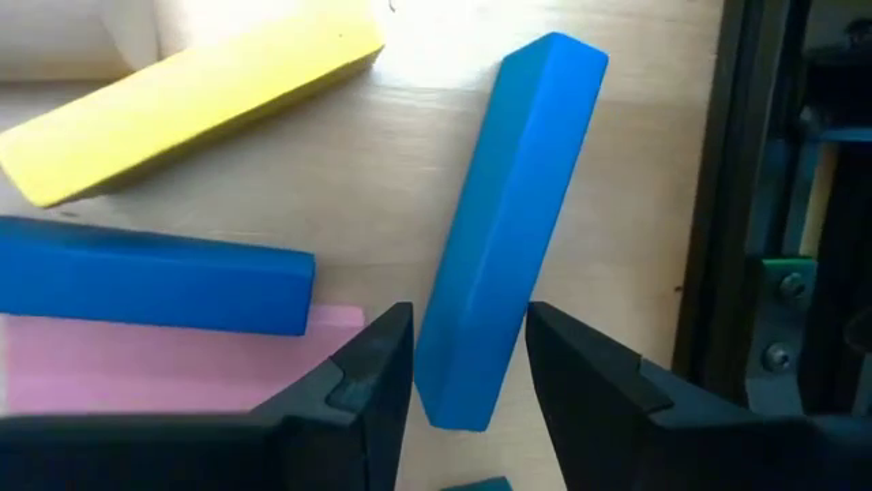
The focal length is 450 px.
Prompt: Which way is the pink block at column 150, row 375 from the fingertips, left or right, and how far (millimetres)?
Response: 74 mm left

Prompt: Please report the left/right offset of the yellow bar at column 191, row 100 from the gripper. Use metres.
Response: 0.056 m left

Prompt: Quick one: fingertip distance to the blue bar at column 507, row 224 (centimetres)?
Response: 2.6 cm

